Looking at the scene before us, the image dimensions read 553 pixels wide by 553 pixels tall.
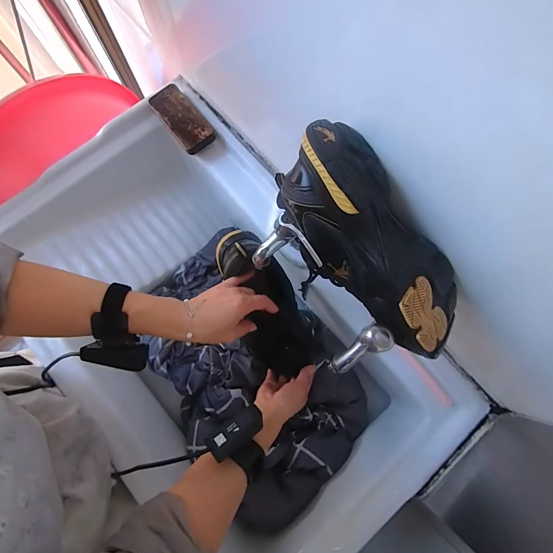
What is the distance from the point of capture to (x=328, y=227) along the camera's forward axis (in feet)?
1.01

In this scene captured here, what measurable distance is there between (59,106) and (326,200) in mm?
703

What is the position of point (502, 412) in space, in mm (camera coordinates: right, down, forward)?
(349, 210, 485)

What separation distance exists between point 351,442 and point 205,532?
0.36 metres

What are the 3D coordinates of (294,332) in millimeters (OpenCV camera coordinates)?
(29, 90, 499)

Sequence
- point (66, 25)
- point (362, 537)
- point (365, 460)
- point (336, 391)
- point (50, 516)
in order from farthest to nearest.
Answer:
point (66, 25)
point (336, 391)
point (365, 460)
point (362, 537)
point (50, 516)

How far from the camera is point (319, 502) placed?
525 millimetres

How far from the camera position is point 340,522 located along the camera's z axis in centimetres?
48.0

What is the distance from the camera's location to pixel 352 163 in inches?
11.63

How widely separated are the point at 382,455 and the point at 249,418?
26.9 cm

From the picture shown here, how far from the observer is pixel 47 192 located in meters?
0.59

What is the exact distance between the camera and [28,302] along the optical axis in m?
0.31

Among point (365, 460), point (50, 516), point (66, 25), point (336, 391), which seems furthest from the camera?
point (66, 25)

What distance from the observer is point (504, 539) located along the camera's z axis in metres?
0.39

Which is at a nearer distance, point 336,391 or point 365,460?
point 365,460

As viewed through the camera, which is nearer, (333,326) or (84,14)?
(333,326)

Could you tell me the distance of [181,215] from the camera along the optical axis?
0.72 m

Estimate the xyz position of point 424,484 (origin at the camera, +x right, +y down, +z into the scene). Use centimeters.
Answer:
(22.2, 31.1, 47.2)

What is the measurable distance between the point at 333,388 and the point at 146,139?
2.002 ft

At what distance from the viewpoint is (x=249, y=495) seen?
52.6 cm

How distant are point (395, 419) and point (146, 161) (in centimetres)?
69.7

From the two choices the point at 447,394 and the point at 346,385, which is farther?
the point at 346,385

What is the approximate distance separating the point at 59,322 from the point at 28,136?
1.911ft
